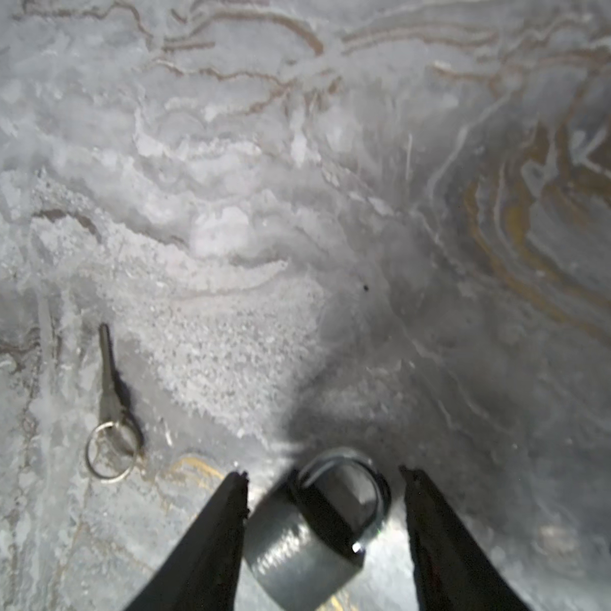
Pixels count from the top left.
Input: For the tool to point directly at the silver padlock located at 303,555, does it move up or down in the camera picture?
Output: Down
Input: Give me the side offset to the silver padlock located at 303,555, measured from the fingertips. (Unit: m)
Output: 0.005 meters to the left
